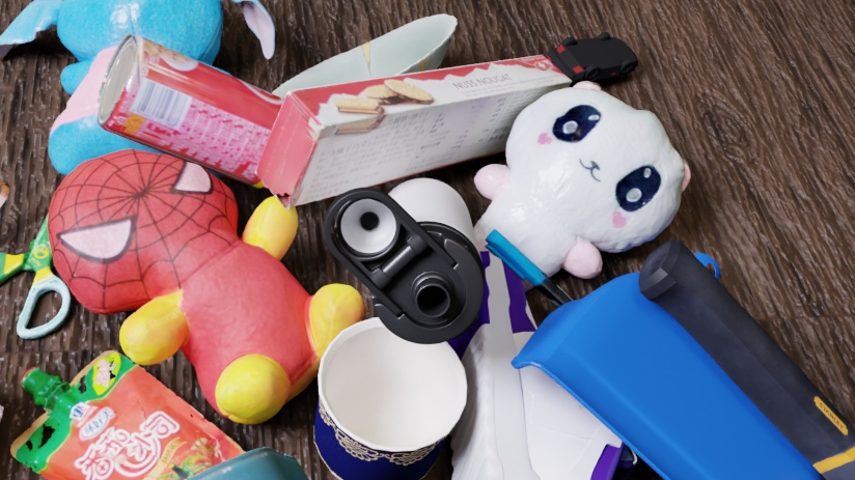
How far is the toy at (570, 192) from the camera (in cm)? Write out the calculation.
Edges: (474, 177), (692, 177)
Actual size across the view ≈ 16.5 cm
Size in the image = 692 − 474 = 218 px
Focal length ≈ 950 px
Depth = focal length × actual size ÷ size in the image = 950 × 16.5 ÷ 218 = 71.9 cm
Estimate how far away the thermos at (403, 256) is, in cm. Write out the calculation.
Edges: (359, 188), (463, 333)
Actual size across the view ≈ 11.1 cm
Size in the image = √((463 − 359)² + (333 − 188)²) = 178 px
Depth = focal length × actual size ÷ size in the image = 950 × 11.1 ÷ 178 = 59.2 cm
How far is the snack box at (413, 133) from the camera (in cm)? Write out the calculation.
Edges: (259, 159), (571, 82)
Actual size across the view ≈ 23.4 cm
Size in the image = √((571 − 259)² + (159 − 82)²) = 321 px
Depth = focal length × actual size ÷ size in the image = 950 × 23.4 ÷ 321 = 69.3 cm
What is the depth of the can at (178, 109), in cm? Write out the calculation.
Edges: (105, 76), (268, 138)
Actual size across the view ≈ 11.9 cm
Size in the image = √((268 − 105)² + (138 − 76)²) = 174 px
Depth = focal length × actual size ÷ size in the image = 950 × 11.9 ÷ 174 = 65.0 cm
